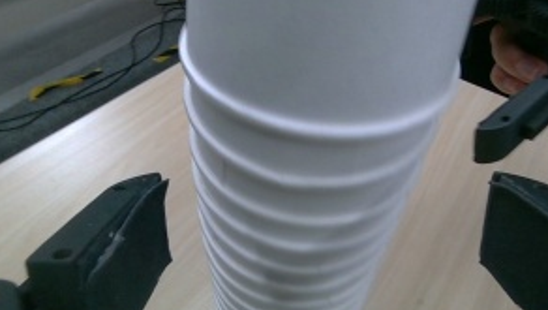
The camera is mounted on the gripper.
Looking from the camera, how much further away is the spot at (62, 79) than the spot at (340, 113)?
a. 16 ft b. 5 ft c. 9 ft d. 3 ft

b

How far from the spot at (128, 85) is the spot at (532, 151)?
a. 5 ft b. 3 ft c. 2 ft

a

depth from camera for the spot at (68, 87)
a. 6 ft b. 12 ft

a

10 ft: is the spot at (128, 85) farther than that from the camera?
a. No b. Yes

a

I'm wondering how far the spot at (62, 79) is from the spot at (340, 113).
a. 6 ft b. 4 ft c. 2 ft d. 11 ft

a

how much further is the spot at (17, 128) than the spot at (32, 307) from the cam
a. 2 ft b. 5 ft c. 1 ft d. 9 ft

b

